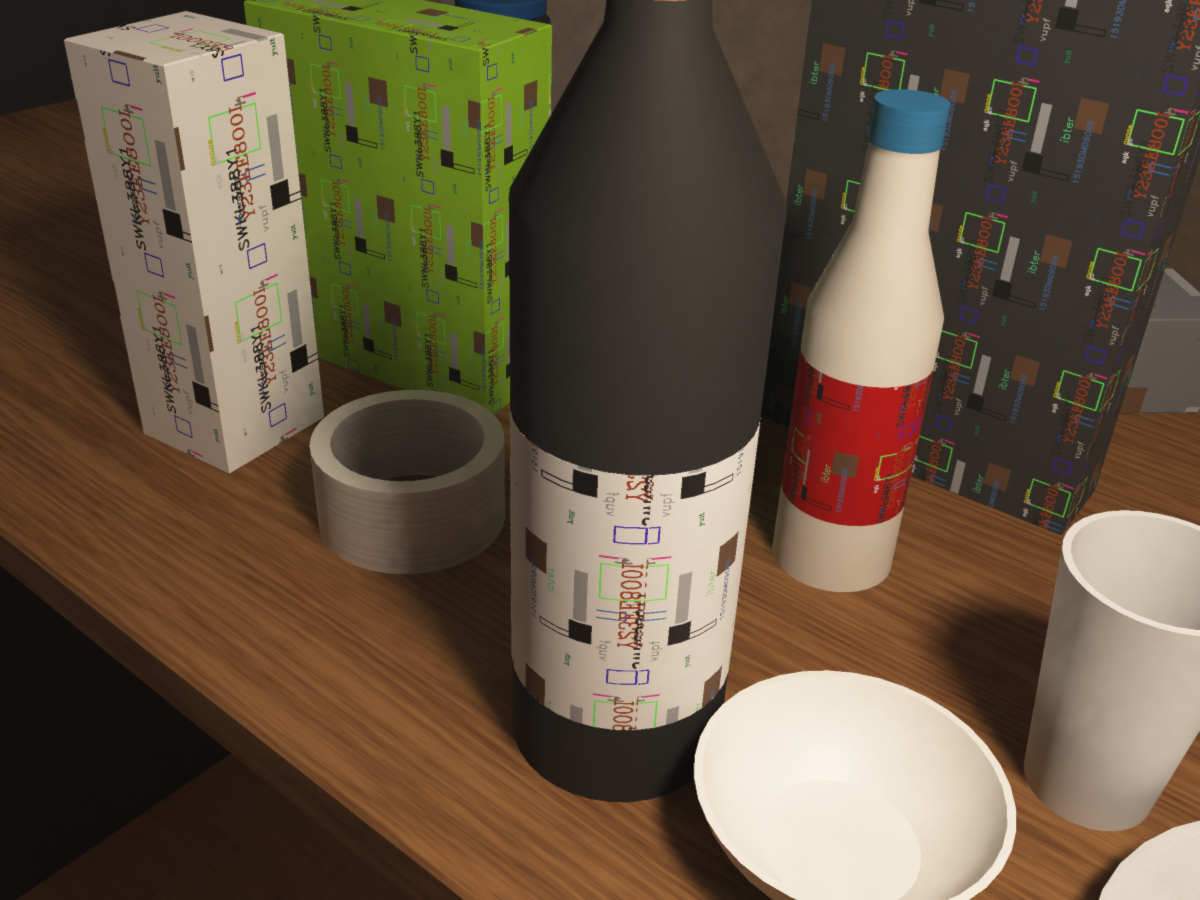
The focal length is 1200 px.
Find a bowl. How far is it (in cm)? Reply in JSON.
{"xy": [852, 791], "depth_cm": 47.3}
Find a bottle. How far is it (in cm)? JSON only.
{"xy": [866, 362], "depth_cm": 51.5}
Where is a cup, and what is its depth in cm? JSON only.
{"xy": [1117, 669], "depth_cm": 41.8}
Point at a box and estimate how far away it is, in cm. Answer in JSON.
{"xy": [411, 180], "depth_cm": 65.0}
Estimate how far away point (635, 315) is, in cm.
35.4
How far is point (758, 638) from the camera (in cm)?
55.3
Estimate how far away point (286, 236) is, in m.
0.627
